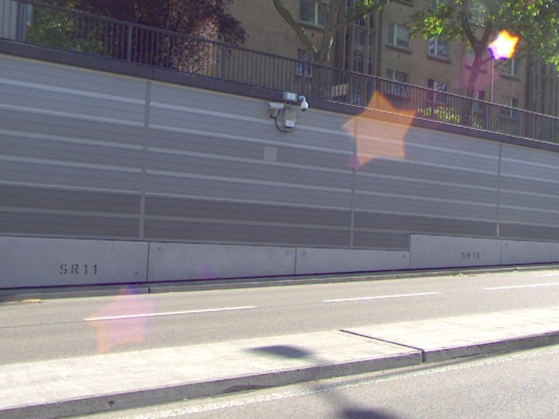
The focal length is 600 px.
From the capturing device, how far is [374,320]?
24.2 feet

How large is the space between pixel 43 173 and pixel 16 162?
55 centimetres

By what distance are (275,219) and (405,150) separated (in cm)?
489

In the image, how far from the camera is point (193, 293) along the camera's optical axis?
1235 centimetres

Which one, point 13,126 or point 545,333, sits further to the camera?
point 13,126

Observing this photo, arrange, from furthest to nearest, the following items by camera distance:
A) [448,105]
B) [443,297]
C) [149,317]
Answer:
1. [448,105]
2. [443,297]
3. [149,317]

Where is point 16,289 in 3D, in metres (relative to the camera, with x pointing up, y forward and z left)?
(-1.52, 11.91, 5.20)

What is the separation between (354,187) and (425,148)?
300 centimetres

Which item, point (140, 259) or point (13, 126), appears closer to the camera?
point (13, 126)

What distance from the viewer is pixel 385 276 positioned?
1580cm

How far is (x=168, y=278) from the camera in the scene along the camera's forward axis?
1403cm

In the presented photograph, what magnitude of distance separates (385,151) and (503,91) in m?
27.0

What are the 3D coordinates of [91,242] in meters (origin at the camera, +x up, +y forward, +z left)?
(-0.70, 13.22, 4.11)

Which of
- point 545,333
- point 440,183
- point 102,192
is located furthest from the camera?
point 440,183

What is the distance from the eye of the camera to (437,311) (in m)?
9.18

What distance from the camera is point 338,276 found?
15.8 metres

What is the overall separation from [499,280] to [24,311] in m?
10.7

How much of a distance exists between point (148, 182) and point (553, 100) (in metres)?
38.2

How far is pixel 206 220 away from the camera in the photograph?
14.6 meters

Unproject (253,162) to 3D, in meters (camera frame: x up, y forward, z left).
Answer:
(1.16, 15.36, 0.65)

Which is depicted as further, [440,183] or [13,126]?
[440,183]

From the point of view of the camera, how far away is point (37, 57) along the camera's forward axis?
1269 centimetres

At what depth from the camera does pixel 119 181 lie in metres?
13.6
